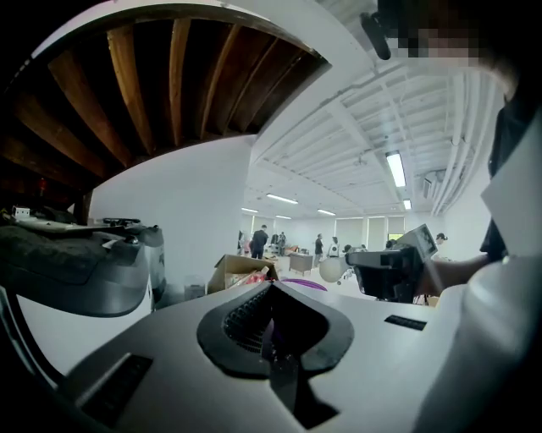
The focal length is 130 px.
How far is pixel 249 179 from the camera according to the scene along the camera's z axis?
11.099 feet

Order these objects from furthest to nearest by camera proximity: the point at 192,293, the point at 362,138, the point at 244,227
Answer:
1. the point at 244,227
2. the point at 362,138
3. the point at 192,293

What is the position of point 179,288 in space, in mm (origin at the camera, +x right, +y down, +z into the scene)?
(-988, 778, 1133)

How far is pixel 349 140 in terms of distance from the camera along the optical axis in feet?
5.165

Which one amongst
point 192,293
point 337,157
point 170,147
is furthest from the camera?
point 337,157

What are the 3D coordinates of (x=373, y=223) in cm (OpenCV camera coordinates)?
(408.4, 21.6, 424.2)

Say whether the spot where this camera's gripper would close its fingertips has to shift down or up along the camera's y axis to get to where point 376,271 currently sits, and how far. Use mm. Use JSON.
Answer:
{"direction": "down", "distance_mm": 42}

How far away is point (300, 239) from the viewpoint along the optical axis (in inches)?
205.62

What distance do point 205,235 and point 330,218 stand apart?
16.339 feet

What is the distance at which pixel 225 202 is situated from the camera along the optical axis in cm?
148.2

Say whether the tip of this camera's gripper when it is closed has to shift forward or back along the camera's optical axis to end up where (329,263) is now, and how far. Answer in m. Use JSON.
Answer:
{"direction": "forward", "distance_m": 0.111}

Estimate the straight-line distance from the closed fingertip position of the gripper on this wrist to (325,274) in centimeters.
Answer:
15.6

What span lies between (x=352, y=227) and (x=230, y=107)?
17.497ft

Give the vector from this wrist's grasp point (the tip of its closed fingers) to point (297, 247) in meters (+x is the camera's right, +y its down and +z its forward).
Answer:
(1.114, 1.102, 4.814)

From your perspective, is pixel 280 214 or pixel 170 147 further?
pixel 280 214

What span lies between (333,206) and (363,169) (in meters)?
2.703

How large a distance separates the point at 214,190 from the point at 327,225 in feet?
15.855

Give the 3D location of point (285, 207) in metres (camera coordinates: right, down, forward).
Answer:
(0.642, -0.411, 4.912)

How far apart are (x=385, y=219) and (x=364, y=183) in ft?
8.122

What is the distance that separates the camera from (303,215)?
5.228m

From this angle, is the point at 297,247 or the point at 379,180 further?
the point at 297,247

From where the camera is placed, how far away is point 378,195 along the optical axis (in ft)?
10.286

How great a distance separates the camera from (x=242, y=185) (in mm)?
1609

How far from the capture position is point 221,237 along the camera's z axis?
4.777 ft

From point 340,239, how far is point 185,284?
5.209m

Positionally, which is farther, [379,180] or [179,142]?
[379,180]

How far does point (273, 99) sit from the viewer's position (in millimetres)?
1066
